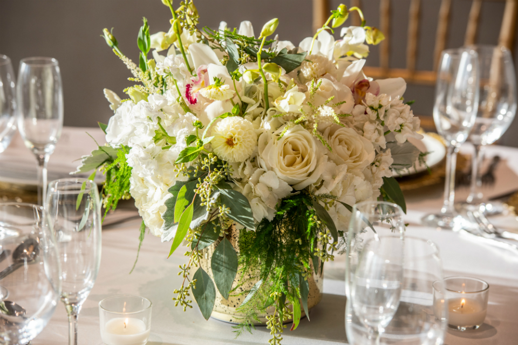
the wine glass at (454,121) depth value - 43 inches.
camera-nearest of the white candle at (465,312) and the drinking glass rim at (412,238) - The drinking glass rim.
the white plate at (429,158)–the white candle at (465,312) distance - 19 inches.
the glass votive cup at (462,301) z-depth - 32 inches.
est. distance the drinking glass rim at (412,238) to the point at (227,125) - 9 inches.
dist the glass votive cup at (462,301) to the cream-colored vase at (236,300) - 9 inches.
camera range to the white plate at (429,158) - 49 inches.
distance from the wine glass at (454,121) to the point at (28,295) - 26 inches.
